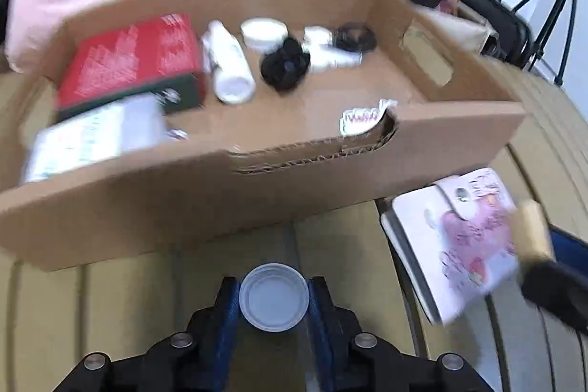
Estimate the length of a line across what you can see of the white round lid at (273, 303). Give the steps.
Real size ≈ 2.8 cm
Edges: (273, 262), (273, 333)
Apparent size = 333 − 262 = 71 px
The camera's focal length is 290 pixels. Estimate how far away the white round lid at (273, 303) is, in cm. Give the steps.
Depth = focal length × real size / apparent size = 290 × 2.8 / 71 = 11.4 cm
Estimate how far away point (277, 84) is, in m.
0.196
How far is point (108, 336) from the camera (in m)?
0.119
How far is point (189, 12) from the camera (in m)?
0.210
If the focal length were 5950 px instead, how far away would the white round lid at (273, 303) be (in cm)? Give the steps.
Depth = focal length × real size / apparent size = 5950 × 2.8 / 71 = 234.6 cm
